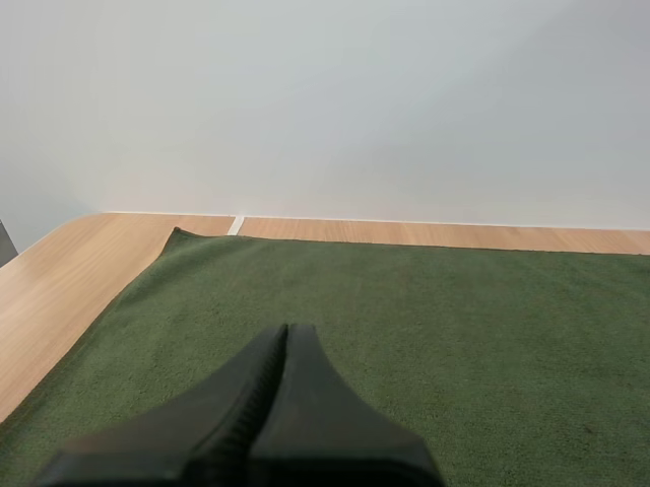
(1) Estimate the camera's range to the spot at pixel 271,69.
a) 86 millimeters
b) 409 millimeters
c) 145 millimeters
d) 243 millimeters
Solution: b)
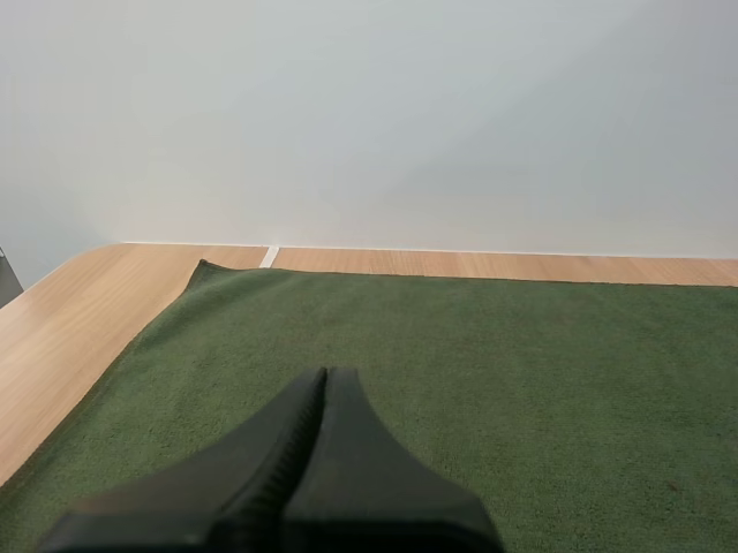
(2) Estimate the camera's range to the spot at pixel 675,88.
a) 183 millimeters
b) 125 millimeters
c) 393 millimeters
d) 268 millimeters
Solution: c)
